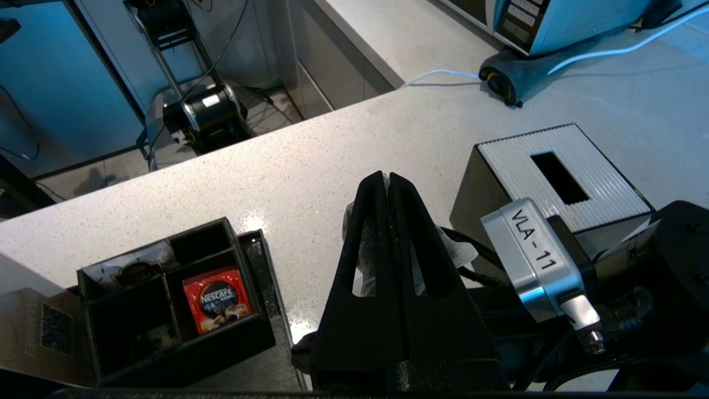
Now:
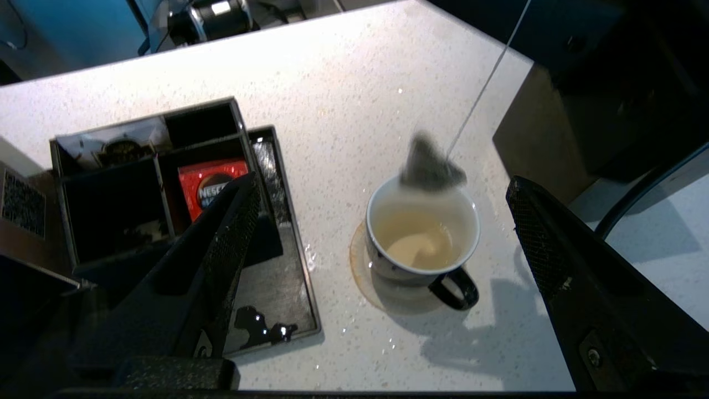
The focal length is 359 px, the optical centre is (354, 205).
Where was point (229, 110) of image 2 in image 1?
[222, 227]
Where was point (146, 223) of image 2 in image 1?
[156, 328]
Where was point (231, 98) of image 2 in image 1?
[224, 218]
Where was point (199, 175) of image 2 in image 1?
[200, 284]
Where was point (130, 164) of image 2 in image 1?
[143, 283]
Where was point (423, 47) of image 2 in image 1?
[385, 142]
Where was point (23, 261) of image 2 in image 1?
[56, 380]
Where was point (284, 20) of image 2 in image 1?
[269, 100]
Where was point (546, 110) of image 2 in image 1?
[481, 204]
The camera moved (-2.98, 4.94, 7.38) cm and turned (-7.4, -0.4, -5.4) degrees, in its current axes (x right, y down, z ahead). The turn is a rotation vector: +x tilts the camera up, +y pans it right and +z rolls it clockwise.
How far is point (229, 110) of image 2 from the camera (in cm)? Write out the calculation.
In image 1: (222, 227)
Lens distortion: small
With the camera's turn undone = (222, 227) rotated by (7.4, 0.4, 5.4) degrees = (225, 168)
Parallax in y = 168 - 110 = 58 px
Pixels from centre = 168 - 205 = -37 px
Depth = (focal length * move down - pixels from centre * move ahead) / parallax = (359 * 4.94 - (-37) * 7.38) / 58 = (1773.46 - (-273.06)) / 58 = 2046.52 / 58 = 35.3 cm
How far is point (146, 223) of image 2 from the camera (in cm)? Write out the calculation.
In image 1: (156, 328)
Lens distortion: small
With the camera's turn undone = (156, 328) rotated by (7.4, 0.4, 5.4) degrees = (157, 260)
Parallax in y = 260 - 223 = 37 px
Pixels from centre = 260 - 205 = 55 px
Depth = (focal length * move down - pixels from centre * move ahead) / parallax = (359 * 4.94 - 55 * 7.38) / 37 = (1773.46 - 405.9) / 37 = 1367.56 / 37 = 37.0 cm
